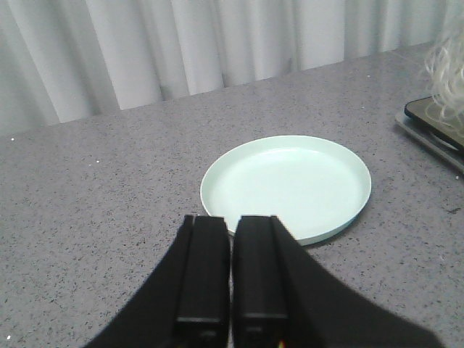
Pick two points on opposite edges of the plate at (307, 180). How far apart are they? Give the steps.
Real size: about 18.1 cm
Edge pixels: (204, 175), (367, 199)
Size in pixels = sqrt((367 - 204)^2 + (199 - 175)^2) = 165 px
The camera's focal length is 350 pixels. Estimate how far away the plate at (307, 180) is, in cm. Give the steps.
Depth = focal length * real size / size in pixels = 350 * 18.1 / 165 = 38.4 cm
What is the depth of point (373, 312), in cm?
6.7
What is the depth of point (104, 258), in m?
0.363
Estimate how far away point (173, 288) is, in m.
0.077
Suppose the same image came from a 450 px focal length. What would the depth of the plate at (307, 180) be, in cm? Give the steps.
Depth = focal length * real size / size in pixels = 450 * 18.1 / 165 = 49.4 cm
